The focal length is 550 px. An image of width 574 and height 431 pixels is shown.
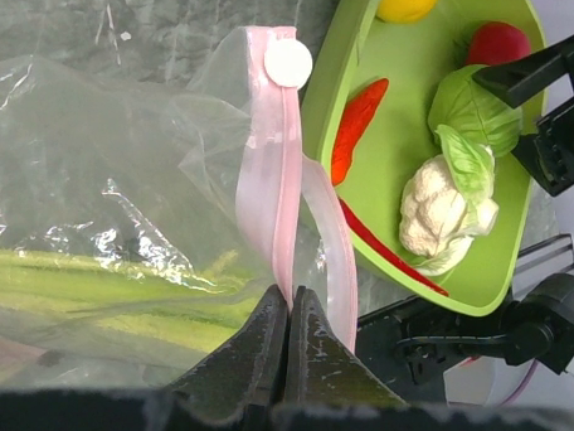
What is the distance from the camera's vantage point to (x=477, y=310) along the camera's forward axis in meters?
0.489

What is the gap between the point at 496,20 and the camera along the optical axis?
587 millimetres

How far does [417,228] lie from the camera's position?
49.2 cm

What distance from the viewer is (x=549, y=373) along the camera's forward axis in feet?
2.315

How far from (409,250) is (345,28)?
0.685 ft

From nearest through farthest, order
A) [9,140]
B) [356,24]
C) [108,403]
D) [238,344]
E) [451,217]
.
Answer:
[108,403], [238,344], [9,140], [356,24], [451,217]

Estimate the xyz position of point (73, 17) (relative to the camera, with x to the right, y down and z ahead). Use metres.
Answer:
(-0.141, -0.131, 0.372)

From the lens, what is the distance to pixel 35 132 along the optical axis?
1.127 feet

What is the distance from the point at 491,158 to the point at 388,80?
121mm

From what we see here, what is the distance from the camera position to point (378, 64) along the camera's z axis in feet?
1.742

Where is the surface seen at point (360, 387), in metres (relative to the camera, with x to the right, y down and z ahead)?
(0.011, 0.025, 0.079)

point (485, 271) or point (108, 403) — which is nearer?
point (108, 403)

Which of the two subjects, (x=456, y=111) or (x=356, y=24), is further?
(x=456, y=111)

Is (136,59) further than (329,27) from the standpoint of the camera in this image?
No

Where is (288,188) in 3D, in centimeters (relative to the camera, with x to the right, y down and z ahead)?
(0.1, -0.7, 14.5)

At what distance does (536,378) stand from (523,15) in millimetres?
447

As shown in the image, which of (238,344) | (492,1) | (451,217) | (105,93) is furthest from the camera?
(492,1)

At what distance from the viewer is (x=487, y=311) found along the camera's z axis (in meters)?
0.497

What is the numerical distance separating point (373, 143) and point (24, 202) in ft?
1.033

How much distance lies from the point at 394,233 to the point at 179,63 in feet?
0.837

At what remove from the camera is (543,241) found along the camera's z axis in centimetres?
73.3

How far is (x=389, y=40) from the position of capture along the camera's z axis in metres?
0.540

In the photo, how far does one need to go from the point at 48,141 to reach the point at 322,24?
27.5cm
